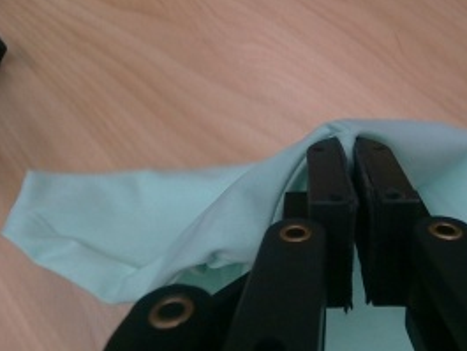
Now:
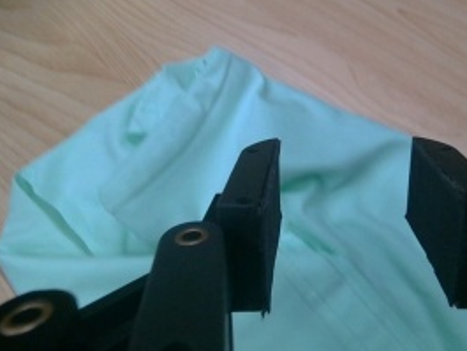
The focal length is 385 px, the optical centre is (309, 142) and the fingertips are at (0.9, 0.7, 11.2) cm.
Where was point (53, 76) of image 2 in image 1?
[116, 13]
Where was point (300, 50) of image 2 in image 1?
[349, 15]
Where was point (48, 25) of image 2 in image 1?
out of view
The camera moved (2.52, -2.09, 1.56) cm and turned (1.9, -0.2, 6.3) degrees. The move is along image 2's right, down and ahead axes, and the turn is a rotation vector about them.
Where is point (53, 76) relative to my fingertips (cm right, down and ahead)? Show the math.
In image 1: (116, 13)
Lens distortion: small
Without the rotation = (116, 13) rotated by (-1.9, 0.2, -6.3) degrees = (107, 49)
Parallax in x = 107 - 53 = 54 px
Pixels from centre = 107 - 309 = -202 px
Depth = (focal length × move right - pixels from centre × move ahead) / parallax = (385 × 2.52 - (-202) × 1.56) / 54 = (970.2 - (-315.12)) / 54 = 1285.32 / 54 = 23.8 cm
Right of the camera = (x - centre x) × depth / focal length = (53 - 309) × 23.8 / 385 = -15.8 cm
Down from the camera = (y - centre y) × depth / focal length = (76 - 142) × 23.8 / 385 = -4.1 cm
From the fingertips = (right, down, depth) - fingertips = (-15.8, -4.1, 23.8) - (0.9, 0.7, 11.2) = (-16.7, -4.8, 12.6) cm
If I closed now, would that point be between the fingertips? no
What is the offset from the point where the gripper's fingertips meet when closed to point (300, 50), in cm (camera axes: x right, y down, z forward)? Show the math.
In image 1: (349, 15)
Lens distortion: small
Without the rotation = (349, 15) rotated by (-1.9, 0.2, -6.3) degrees = (337, 25)
Parallax in x = 337 - 300 = 37 px
Pixels from centre = 337 - 309 = 28 px
Depth = (focal length × move right - pixels from centre × move ahead) / parallax = (385 × 2.52 - 28 × 1.56) / 37 = (970.2 - 43.68) / 37 = 926.52 / 37 = 25.0 cm
Right of the camera = (x - centre x) × depth / focal length = (300 - 309) × 25.0 / 385 = -0.6 cm
Down from the camera = (y - centre y) × depth / focal length = (50 - 142) × 25.0 / 385 = -6.0 cm
From the fingertips = (right, down, depth) - fingertips = (-0.6, -6.0, 25.0) - (0.9, 0.7, 11.2) = (-1.5, -6.7, 13.8) cm
If I closed now, would that point be between the fingertips? no
